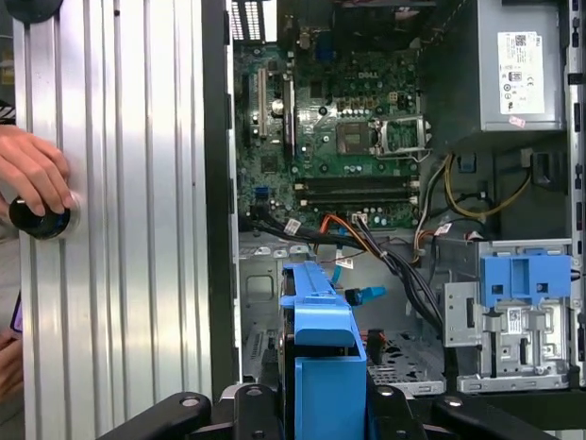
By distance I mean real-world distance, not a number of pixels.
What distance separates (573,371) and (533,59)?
296 mm

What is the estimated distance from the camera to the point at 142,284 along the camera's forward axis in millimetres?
501

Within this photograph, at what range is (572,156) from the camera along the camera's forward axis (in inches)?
13.69

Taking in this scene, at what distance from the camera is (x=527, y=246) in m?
0.351

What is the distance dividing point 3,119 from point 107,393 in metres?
0.594

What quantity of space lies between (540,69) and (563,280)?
200 mm

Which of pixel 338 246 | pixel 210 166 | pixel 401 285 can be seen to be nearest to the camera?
pixel 210 166

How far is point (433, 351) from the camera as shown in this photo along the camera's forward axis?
45.1 centimetres

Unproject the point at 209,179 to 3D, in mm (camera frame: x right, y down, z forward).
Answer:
(-73, -35, 329)

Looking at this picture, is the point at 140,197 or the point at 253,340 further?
the point at 140,197

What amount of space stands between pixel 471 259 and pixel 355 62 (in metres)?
0.290

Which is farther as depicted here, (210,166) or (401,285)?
(401,285)

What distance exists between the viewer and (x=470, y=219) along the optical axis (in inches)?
17.45

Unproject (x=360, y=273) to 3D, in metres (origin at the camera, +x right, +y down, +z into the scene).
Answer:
(0.092, 0.073, 0.511)

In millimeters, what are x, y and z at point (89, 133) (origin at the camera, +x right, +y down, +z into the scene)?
(-274, -116, 498)

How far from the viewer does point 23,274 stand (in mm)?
492

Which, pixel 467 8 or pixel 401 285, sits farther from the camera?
pixel 401 285

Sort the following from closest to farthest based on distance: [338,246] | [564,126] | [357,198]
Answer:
[564,126], [338,246], [357,198]

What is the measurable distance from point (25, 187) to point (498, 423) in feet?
1.623

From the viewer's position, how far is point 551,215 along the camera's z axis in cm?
38.0

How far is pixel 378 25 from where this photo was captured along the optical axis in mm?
391

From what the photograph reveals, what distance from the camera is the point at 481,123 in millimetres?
355

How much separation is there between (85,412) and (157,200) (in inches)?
11.92
